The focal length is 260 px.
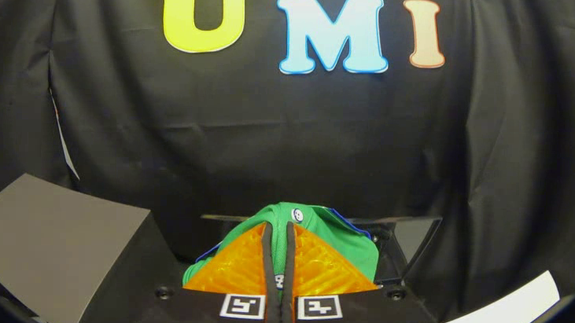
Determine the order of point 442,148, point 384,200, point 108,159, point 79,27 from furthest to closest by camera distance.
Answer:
point 384,200, point 442,148, point 108,159, point 79,27

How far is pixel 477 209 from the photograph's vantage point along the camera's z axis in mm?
748

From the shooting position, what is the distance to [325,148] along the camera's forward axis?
891 mm

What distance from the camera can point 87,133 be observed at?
766mm

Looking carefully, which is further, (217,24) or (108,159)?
(108,159)

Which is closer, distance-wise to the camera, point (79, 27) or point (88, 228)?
point (88, 228)

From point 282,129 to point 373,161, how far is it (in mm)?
371

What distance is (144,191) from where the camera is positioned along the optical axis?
0.93m

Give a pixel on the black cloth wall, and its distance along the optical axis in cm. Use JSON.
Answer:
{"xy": [248, 129], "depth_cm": 85.1}

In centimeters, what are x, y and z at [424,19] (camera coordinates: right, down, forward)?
(51.0, -57.1, 70.2)

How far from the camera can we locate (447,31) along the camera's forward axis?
2.390ft

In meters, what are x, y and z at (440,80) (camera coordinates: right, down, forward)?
(0.596, -0.334, 0.820)

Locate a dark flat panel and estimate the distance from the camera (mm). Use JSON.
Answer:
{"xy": [406, 235], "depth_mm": 364}

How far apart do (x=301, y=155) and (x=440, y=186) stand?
666 millimetres

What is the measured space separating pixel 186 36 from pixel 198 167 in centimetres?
52.8

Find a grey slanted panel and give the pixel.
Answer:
(51, 243)

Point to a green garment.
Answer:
[327, 227]

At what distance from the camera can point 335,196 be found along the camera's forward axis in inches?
38.96

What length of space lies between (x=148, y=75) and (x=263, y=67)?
40.2 centimetres

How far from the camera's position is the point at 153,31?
0.68 meters

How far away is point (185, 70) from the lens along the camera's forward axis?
75.4 cm
